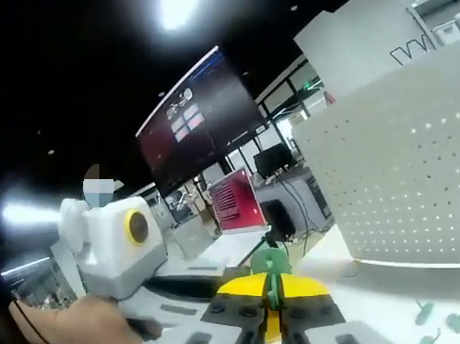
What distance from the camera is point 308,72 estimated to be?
3360 mm

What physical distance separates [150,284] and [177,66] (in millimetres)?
2822

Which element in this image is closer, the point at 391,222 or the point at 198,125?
the point at 391,222

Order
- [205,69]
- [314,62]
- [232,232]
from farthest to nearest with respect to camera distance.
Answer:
1. [314,62]
2. [232,232]
3. [205,69]

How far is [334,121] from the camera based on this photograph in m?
0.305

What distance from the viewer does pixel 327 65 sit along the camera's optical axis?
2.341 m

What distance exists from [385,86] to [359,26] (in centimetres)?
275.0

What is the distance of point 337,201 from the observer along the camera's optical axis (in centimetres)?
37.8

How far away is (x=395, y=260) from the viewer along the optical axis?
285mm

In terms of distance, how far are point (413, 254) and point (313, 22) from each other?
317.9 cm

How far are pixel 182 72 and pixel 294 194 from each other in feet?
7.741

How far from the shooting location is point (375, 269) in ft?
1.072

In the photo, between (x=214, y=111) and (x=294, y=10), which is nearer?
(x=214, y=111)

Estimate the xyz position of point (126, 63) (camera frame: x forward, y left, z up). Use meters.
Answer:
(1.870, 1.286, 1.251)

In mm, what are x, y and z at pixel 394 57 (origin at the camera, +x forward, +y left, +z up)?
(1539, -1916, 1495)

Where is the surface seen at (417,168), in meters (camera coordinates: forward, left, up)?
(0.200, -0.272, 0.010)

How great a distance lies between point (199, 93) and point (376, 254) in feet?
2.364

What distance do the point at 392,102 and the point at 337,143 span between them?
5.29 inches

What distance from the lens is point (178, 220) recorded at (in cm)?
521.6

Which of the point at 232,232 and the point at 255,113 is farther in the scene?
the point at 232,232

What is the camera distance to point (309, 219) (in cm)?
249.1

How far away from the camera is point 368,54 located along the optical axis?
5.925 ft

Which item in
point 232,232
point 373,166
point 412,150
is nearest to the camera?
point 412,150
